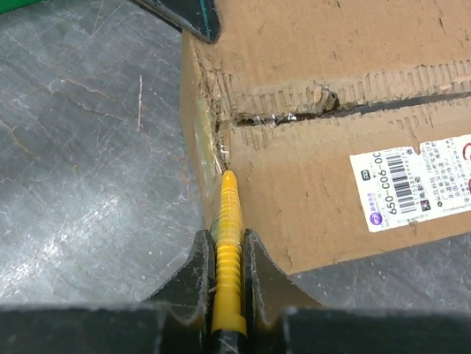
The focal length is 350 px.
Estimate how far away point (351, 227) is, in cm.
21.0
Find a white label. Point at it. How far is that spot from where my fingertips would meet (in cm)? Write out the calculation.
Where the fingertips would meet: at (230, 239), depth ≈ 14.9 cm
White label: at (436, 184), depth ≈ 22.5 cm
Forward = object depth − fingertip depth = 22.5 − 14.9 = 7.6 cm
Right of the fingertips ≈ 13.4 cm
Down from the fingertips ≈ -2.7 cm
Straight-line distance = √(forward² + right² + down²) = √(7.6² + 13.4² + (-2.7)²) = 15.6 cm
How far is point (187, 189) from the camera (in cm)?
38.7
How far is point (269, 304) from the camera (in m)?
0.075
